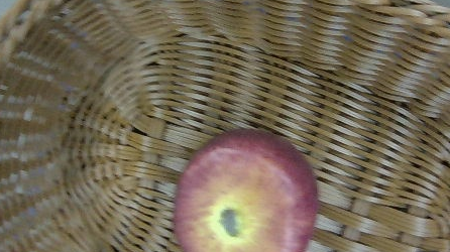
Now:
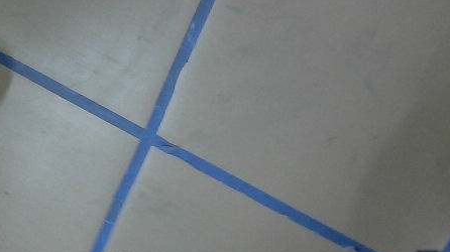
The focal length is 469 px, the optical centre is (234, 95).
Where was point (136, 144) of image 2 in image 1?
out of view
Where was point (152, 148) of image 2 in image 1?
out of view
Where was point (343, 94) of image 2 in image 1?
out of view
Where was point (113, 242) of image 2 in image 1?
out of view
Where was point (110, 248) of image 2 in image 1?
out of view
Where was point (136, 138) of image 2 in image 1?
out of view
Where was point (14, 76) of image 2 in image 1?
out of view
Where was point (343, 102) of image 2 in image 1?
out of view
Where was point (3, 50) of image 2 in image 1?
out of view
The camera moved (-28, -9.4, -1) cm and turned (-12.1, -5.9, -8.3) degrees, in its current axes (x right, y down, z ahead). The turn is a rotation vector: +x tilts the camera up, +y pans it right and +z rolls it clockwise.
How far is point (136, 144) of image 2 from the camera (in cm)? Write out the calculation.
In image 1: out of view, so can't triangulate
Estimated depth ≈ 37.5 cm
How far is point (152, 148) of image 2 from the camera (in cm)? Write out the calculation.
In image 1: out of view, so can't triangulate
Estimated depth ≈ 37.2 cm
